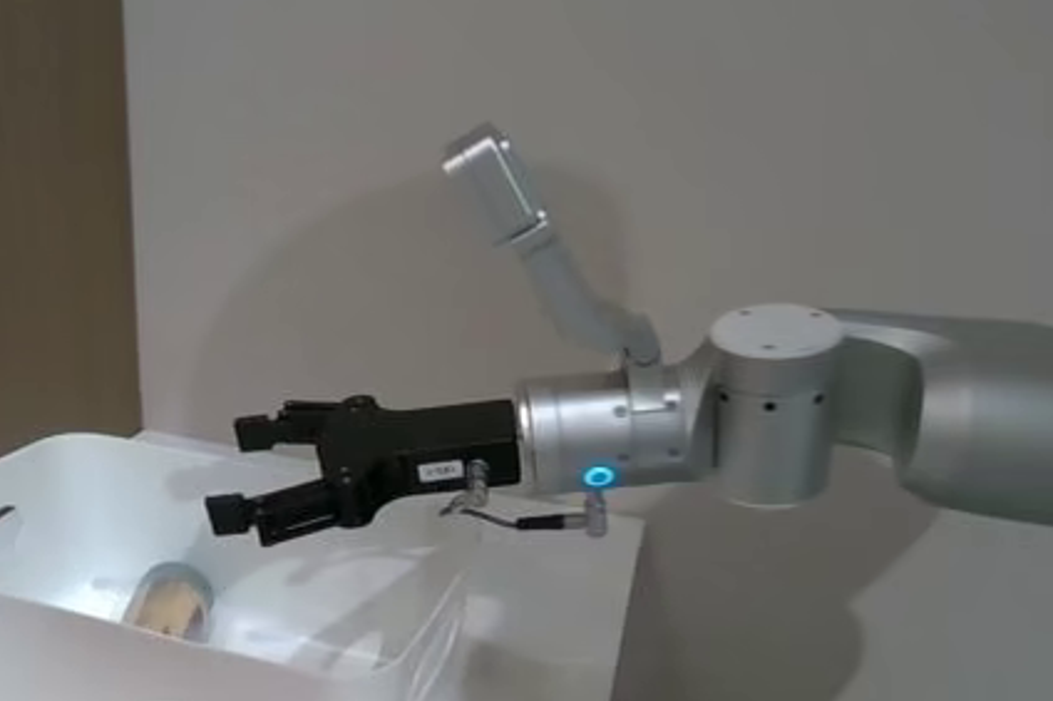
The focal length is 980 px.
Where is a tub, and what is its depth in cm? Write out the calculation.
Pixel: (170, 600)
Edges: (135, 589), (209, 608)
Span in pixels = √((209 − 135)² + (608 − 589)²) = 76 px
Real span ≈ 4.9 cm
Distance = focal length × real span / span in pixels = 980 × 4.9 / 76 = 63.2 cm
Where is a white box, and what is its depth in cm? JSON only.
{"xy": [140, 664], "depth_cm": 44.3}
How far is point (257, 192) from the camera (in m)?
0.833
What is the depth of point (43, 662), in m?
0.465
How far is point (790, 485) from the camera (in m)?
0.446
